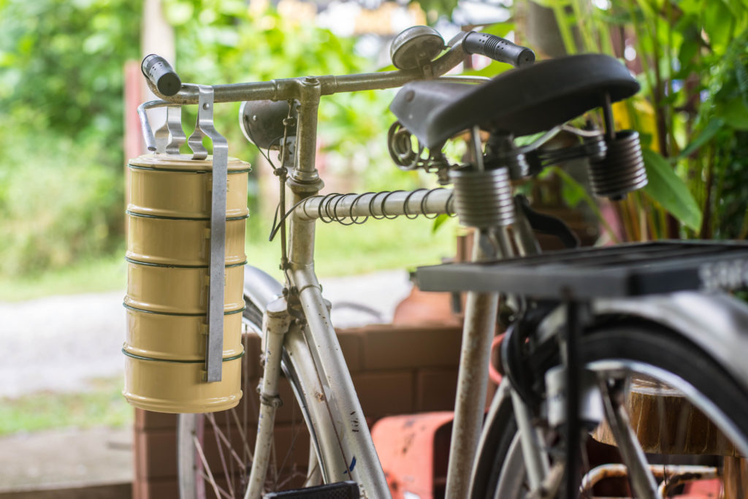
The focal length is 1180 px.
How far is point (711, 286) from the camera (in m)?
0.955
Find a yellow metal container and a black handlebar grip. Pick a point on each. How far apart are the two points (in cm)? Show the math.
Yellow metal container: at (180, 284), depth ≈ 133.4 cm
Black handlebar grip: at (497, 49), depth ≈ 124.9 cm
Gap across the image ≈ 43.1 cm
Depth gap = 133.4 - 124.9 = 8.5 cm
Straight-line distance = √(gap across the image² + depth gap²) = √(43.1² + 8.5²) = 43.9 cm
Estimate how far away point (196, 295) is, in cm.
133.9
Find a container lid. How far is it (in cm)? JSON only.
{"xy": [183, 163], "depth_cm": 132.2}
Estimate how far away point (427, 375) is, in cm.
198.6
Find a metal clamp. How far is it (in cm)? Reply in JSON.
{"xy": [214, 226], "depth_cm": 132.1}
